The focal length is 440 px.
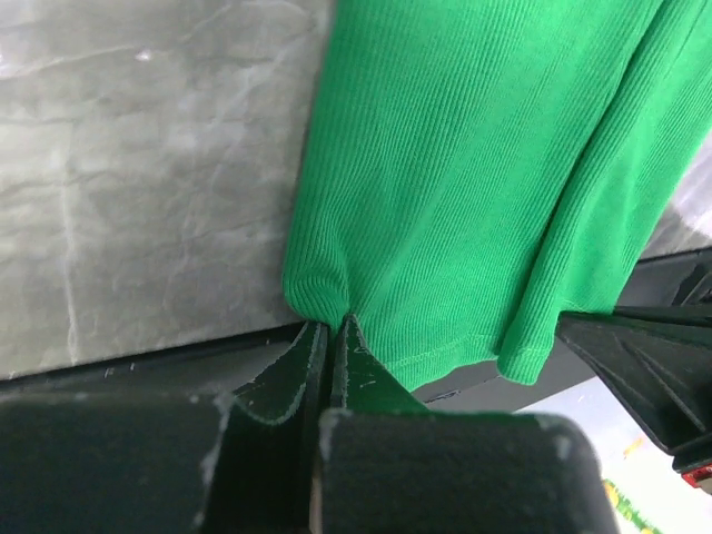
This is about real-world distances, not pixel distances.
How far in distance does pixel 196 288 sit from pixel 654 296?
1.078ft

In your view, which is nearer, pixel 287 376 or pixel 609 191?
pixel 287 376

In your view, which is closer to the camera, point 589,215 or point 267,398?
point 267,398

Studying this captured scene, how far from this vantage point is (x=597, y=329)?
21.6cm

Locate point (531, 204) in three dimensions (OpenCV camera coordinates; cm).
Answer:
(6.8, -2.5, 16.7)

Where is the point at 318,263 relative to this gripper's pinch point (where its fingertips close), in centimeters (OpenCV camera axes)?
(-0.5, -2.0, -2.0)

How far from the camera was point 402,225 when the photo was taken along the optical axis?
0.136m

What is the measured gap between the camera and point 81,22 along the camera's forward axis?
7.7cm

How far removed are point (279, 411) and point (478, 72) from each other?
10.4 cm

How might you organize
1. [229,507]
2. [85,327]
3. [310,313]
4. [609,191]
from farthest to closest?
1. [609,191]
2. [310,313]
3. [85,327]
4. [229,507]

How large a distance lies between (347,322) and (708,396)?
17.6 cm

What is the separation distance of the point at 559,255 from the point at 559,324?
0.067m

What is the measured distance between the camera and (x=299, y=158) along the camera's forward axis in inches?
4.46

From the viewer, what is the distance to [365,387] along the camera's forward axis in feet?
0.273

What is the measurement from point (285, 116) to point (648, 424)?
22.2 centimetres

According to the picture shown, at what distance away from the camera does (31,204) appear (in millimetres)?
89

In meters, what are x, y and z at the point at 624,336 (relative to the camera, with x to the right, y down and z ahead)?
(0.130, 0.032, 0.208)

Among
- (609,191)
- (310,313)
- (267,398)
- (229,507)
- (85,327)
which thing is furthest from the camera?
(609,191)

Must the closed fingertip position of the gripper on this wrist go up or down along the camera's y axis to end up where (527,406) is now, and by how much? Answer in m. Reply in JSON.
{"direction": "down", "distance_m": 0.078}

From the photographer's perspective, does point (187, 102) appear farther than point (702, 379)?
No

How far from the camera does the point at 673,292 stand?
0.334 metres

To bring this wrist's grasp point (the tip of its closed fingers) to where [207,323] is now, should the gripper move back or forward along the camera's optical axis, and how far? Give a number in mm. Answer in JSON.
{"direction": "back", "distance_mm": 19}

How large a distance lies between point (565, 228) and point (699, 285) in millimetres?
247

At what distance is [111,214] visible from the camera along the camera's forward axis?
98 millimetres

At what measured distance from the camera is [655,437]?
20.7 cm

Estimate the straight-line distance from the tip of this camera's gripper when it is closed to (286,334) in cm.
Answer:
1.8

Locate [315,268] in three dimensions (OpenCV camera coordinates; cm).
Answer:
(-1.2, 0.0, 13.0)
